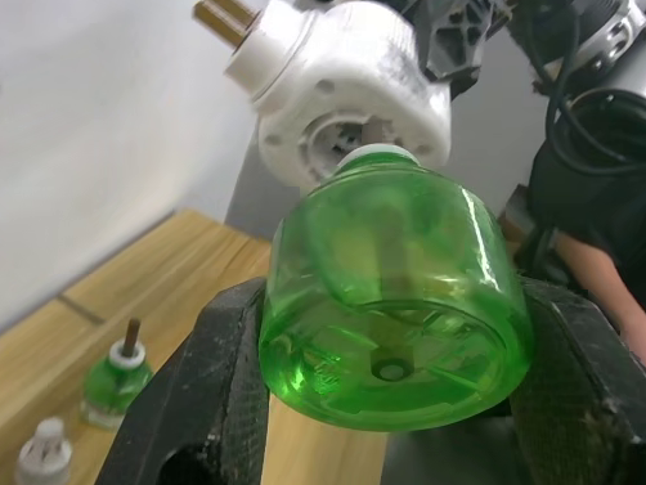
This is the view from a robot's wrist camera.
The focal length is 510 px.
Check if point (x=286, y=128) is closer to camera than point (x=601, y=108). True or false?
True

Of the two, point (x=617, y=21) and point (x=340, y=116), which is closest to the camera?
Point (x=340, y=116)

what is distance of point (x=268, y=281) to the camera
0.086 m

